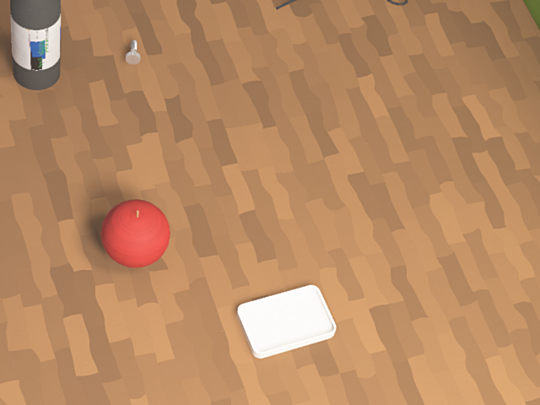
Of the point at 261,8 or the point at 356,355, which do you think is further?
the point at 261,8

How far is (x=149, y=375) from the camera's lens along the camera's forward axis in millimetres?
1498

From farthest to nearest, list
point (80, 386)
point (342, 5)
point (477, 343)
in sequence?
point (342, 5) → point (477, 343) → point (80, 386)

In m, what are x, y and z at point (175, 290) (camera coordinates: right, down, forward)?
(-0.111, 0.103, 1.564)

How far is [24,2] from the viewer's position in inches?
62.06

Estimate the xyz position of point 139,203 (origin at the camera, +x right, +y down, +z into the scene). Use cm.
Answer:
(-15.0, 0.1, 154.1)

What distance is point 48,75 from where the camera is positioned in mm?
1684

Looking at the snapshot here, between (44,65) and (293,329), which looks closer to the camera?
(293,329)

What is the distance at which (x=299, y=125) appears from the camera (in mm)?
1724

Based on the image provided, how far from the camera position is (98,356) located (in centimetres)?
150.3

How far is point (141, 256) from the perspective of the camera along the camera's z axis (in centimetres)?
152.8

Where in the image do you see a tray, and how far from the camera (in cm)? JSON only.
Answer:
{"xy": [285, 321], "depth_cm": 155.6}

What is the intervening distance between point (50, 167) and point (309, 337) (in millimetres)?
381

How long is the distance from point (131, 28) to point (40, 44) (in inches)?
7.17

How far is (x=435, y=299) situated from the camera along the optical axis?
5.262 ft

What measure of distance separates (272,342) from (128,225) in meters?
0.212

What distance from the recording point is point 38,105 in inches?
66.42

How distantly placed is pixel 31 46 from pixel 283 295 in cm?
43.1
